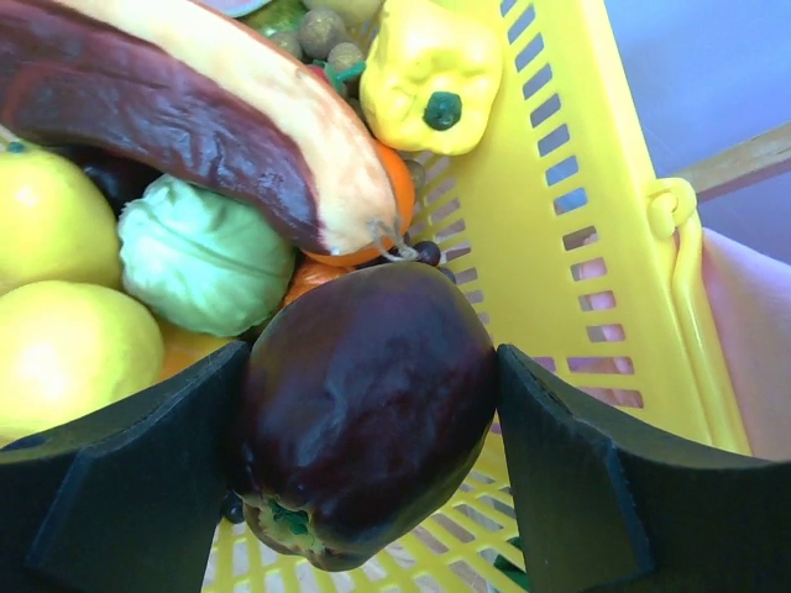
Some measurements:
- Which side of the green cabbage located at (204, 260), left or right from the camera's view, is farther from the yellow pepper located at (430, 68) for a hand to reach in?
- Left
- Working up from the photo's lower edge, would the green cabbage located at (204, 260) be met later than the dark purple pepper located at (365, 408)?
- Yes
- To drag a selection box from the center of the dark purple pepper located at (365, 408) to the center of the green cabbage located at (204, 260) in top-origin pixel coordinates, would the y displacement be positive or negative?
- Negative
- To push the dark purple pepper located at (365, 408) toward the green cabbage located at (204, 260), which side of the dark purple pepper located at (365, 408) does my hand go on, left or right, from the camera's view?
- Right
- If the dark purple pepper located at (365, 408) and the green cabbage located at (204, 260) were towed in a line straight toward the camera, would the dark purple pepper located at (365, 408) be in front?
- Yes
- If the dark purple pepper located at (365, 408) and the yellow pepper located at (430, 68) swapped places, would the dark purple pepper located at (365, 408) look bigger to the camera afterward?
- No
